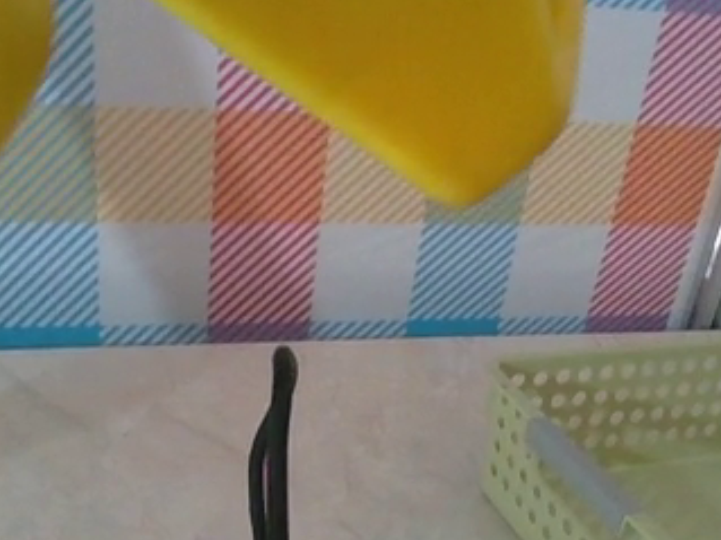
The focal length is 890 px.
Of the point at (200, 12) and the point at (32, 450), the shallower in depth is the point at (200, 12).
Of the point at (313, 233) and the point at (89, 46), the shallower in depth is the point at (89, 46).
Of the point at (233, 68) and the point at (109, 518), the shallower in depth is the point at (109, 518).
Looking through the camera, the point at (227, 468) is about 20.1 inches away.
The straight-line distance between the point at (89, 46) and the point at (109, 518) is 13.2 inches.
